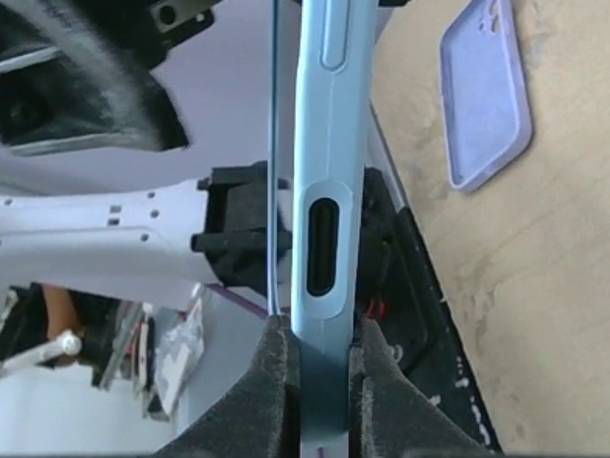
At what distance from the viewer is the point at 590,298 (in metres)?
0.35

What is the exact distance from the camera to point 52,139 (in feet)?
0.62

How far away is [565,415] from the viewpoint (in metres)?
0.34

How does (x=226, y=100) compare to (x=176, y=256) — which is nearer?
(x=176, y=256)

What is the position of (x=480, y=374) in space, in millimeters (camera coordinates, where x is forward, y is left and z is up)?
(412, -109, -91)

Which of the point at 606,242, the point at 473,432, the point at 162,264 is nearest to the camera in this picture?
the point at 606,242

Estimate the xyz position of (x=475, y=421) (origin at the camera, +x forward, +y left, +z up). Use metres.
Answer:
(0.401, -0.104, -0.117)

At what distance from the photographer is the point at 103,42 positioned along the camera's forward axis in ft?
0.48

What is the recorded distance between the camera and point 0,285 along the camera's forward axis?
506 mm

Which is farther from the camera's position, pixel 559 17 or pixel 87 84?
pixel 559 17

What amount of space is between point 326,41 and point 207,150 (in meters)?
0.71

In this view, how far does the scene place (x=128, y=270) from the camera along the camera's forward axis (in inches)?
19.29

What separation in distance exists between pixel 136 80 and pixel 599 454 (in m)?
0.28

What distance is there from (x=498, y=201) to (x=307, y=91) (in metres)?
0.36

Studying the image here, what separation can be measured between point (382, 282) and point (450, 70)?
173 millimetres

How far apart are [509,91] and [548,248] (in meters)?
0.11

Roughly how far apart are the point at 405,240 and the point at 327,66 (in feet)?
1.42

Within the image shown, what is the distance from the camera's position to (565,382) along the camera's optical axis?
347 mm

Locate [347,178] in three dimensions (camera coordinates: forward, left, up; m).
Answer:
(0.106, -0.007, 0.008)

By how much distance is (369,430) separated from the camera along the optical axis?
84 millimetres

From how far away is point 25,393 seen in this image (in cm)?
284.8

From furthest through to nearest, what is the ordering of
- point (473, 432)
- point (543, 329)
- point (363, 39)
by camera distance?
point (473, 432) → point (543, 329) → point (363, 39)

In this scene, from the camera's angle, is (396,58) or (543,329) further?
(396,58)
